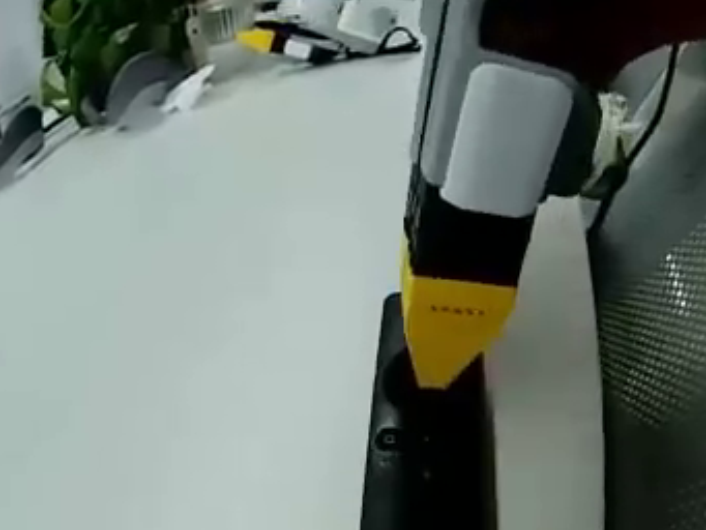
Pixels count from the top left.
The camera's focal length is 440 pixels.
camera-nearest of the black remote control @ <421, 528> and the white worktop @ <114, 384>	The black remote control
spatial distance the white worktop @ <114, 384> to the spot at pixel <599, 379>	0.211 m
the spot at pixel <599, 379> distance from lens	0.145 m
